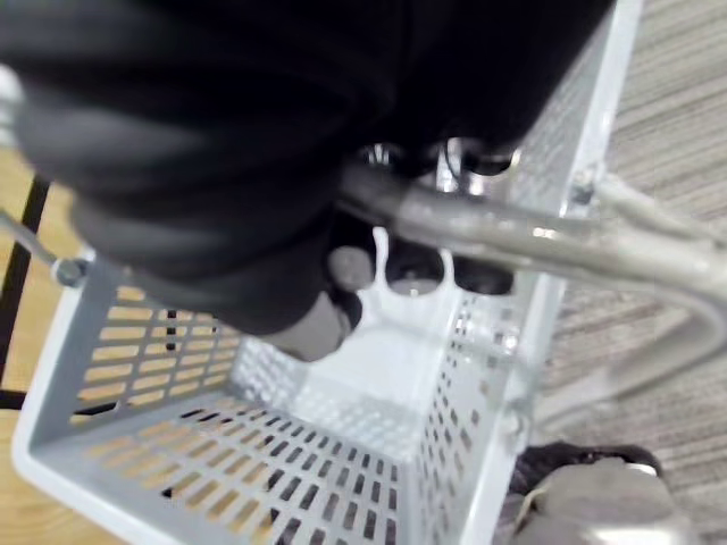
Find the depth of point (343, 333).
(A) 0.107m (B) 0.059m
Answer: (A)
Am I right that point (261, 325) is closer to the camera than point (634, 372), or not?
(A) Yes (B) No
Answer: (A)
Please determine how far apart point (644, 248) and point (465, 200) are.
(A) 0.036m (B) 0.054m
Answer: (A)
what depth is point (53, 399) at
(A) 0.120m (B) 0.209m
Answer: (B)
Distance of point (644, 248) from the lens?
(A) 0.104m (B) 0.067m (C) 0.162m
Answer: (B)
